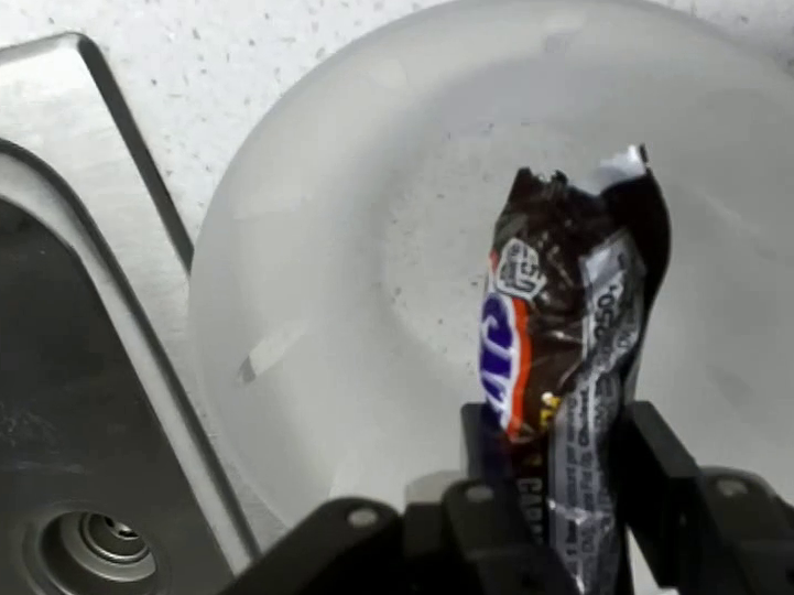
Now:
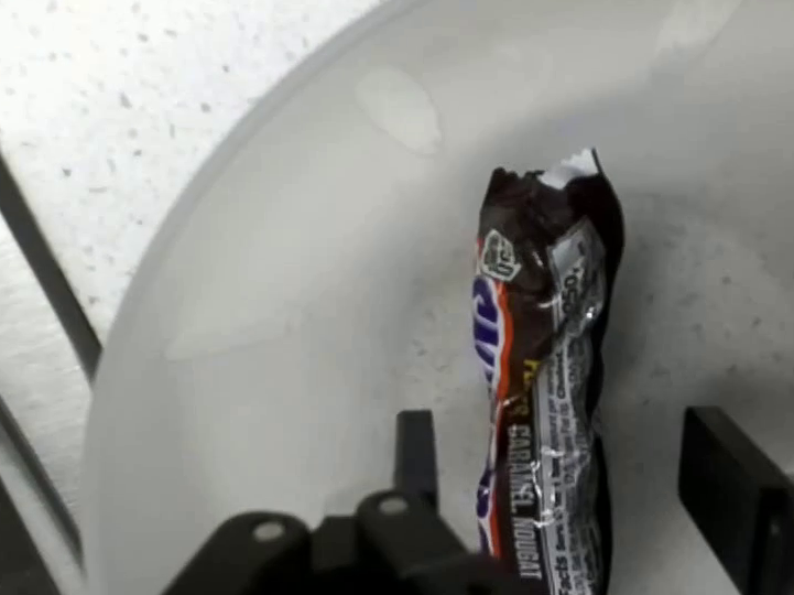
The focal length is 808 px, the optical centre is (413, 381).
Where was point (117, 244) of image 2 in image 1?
[187, 134]
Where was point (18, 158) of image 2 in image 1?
[119, 70]
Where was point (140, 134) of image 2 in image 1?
[206, 58]
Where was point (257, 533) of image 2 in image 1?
on the gripper
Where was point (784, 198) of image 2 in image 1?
[640, 130]
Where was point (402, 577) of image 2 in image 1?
on the gripper
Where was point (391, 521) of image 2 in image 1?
on the gripper
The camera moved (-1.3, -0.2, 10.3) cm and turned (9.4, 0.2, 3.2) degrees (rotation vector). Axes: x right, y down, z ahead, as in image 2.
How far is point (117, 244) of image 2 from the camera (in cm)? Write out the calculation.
Same point in image 1: (187, 134)
Lens distortion: small
With the camera's turn undone = (187, 134) rotated by (-9.4, -0.2, -3.2) degrees = (182, 285)
Parallax in x = 182 - 117 = 65 px
Pixels from centre = 182 - 413 = -231 px
Depth = (focal length · move right - pixels from centre · move ahead) / parallax = (808 · (-1.3) - (-231) · 10.3) / 65 = (-1050.4 - (-2379.3)) / 65 = 1328.9 / 65 = 20.4 cm
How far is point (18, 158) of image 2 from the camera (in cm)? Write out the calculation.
Same point in image 1: (119, 70)
Lens distortion: small
With the camera's turn undone = (119, 70) rotated by (-9.4, -0.2, -3.2) degrees = (117, 230)
Parallax in x = 117 - 18 = 99 px
Pixels from centre = 117 - 413 = -296 px
Depth = (focal length · move right - pixels from centre · move ahead) / parallax = (808 · (-1.3) - (-296) · 10.3) / 99 = (-1050.4 - (-3048.8)) / 99 = 1998.4 / 99 = 20.2 cm
